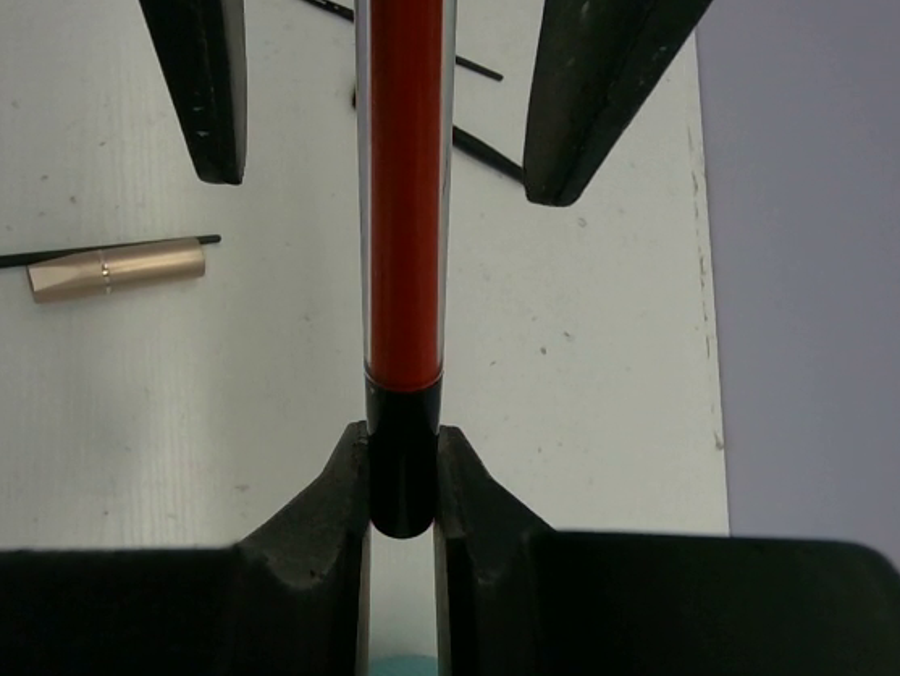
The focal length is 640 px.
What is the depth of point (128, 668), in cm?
3.0
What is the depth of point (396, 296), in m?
0.101
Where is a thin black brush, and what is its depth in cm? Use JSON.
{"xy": [47, 256], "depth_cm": 30.1}
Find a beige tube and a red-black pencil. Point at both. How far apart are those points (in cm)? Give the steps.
Beige tube: pixel (117, 272), depth ≈ 30.3 cm
Red-black pencil: pixel (407, 191), depth ≈ 9.2 cm
Offset across the image ≈ 14.0 cm
Depth offset = 30.3 − 9.2 = 21.1 cm
Straight-line distance = √(offset across the image² + depth offset²) = √(14.0² + 21.1²) = 25.3 cm
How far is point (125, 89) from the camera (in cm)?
32.5
